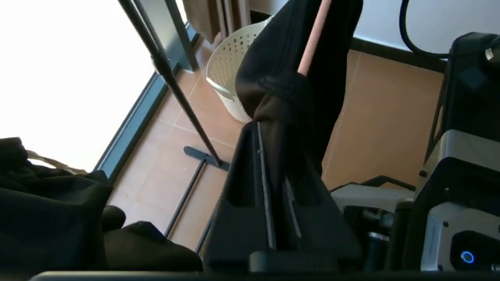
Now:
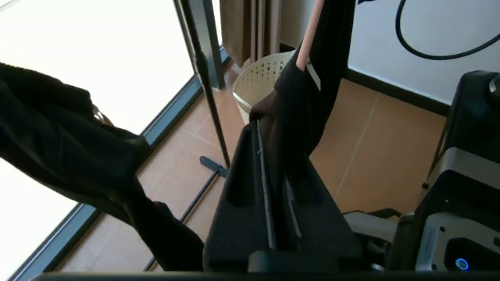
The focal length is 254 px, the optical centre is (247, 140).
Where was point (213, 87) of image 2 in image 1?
[186, 70]
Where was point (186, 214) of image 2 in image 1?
[179, 209]
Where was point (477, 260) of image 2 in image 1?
[483, 252]
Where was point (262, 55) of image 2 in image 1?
[233, 26]
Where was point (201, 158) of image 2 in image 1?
[186, 148]
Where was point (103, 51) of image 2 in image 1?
[52, 49]
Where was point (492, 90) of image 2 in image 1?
[489, 57]
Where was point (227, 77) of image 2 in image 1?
[199, 56]
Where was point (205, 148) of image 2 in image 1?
[188, 137]
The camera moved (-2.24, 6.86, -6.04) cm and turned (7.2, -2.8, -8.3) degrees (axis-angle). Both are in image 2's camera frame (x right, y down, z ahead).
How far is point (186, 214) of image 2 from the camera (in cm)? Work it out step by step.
Match in image 1: (179, 209)
Lens distortion: small
With the camera's turn undone = (179, 209) rotated by (-7.2, 2.8, 8.3) degrees = (178, 233)
Disparity in y = 233 - 214 = 19 px
Pixels from centre = 233 - 140 = 93 px
Depth = (focal length × move down - pixels from centre × move ahead) / disparity = (254 × 6.86 - 93 × (-6.04)) / 19 = (1742.44 - (-561.72)) / 19 = 2304.16 / 19 = 121.3 cm
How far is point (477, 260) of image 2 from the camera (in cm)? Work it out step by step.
Match in image 1: (483, 252)
Lens distortion: too large to triangulate
Estimated depth ≈ 37.5 cm
